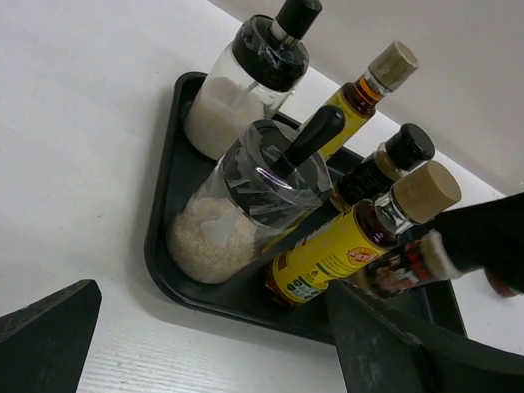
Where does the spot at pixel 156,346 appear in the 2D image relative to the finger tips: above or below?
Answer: below
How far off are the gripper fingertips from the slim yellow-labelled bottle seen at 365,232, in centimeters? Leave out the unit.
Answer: 13
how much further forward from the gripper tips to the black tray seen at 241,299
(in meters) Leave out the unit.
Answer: 0.08
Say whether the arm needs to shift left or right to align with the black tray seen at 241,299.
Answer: right
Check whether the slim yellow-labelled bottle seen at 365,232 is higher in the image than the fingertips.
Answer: yes
